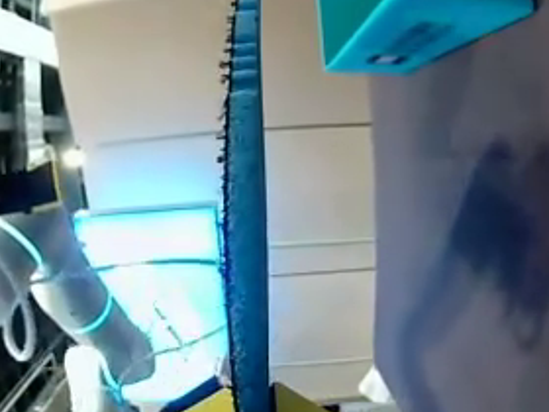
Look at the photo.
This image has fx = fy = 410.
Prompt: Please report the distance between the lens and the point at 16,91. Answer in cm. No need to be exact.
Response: 520 centimeters

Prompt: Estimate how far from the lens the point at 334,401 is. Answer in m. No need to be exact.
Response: 2.16 meters

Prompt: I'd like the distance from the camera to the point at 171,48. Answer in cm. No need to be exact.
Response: 162 centimeters

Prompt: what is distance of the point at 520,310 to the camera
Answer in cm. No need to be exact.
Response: 37 centimeters

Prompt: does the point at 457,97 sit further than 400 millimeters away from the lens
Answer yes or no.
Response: Yes

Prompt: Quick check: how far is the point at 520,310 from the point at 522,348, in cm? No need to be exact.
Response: 4 centimeters

